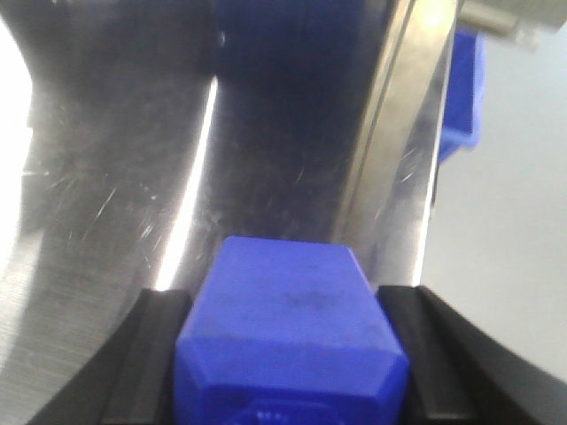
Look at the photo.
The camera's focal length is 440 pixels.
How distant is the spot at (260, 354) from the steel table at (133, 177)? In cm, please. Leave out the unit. 26.4
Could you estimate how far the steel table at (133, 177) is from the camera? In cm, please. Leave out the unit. 31.4
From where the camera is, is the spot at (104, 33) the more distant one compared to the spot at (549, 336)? no
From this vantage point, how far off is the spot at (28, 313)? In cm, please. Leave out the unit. 25.3
